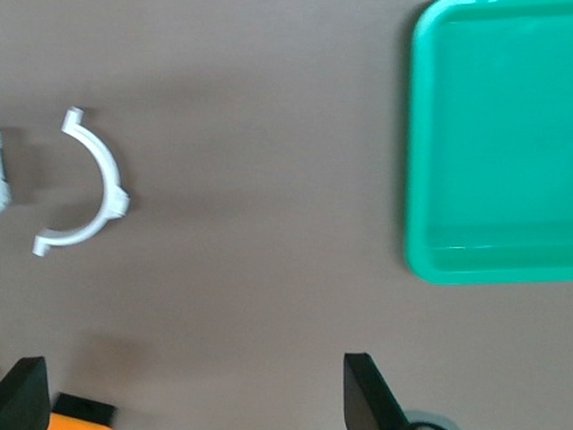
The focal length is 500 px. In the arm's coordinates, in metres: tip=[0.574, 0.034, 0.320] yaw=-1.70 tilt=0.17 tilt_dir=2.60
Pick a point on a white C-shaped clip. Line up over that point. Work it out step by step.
White C-shaped clip: at (114, 199)
Going straight down, the gripper lands at: (237, 152)
Offset right in the image ≈ -0.116 m
Offset up in the image ≈ -0.042 m
Image right, in the arm's axes = (cos(yaw), sin(yaw)) = (cos(-1.70), sin(-1.70)) = (-0.129, -0.992)
Image up, in the arm's axes = (-sin(yaw), cos(yaw)) = (0.992, -0.129)
Move = offset right × image right + offset up × image up = -0.116 × (-0.129, -0.992) + (-0.042) × (0.992, -0.129) = (-0.027, 0.120) m
Goal = tip + move = (0.574, 0.034) + (-0.027, 0.120) = (0.547, 0.154) m
Length of the move = √((-0.027)² + 0.120²) = 0.123 m
Lined up already (within 0.02 m)? 0.123 ≥ 0.02, so no
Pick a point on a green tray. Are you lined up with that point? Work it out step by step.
Green tray: at (525, 133)
Going straight down, the gripper lands at: (237, 152)
Offset right in the image ≈ 0.264 m
Offset up in the image ≈ 0.019 m
Image right, in the arm's axes = (cos(yaw), sin(yaw)) = (cos(-1.70), sin(-1.70)) = (-0.129, -0.992)
Image up, in the arm's axes = (-sin(yaw), cos(yaw)) = (0.992, -0.129)
Move = offset right × image right + offset up × image up = 0.264 × (-0.129, -0.992) + 0.019 × (0.992, -0.129) = (-0.015, -0.264) m
Goal = tip + move = (0.574, 0.034) + (-0.015, -0.264) = (0.559, -0.230) m
Length of the move = √((-0.015)² + (-0.264)²) = 0.264 m
Lined up (within 0.02 m)? 0.264 ≥ 0.02, so no
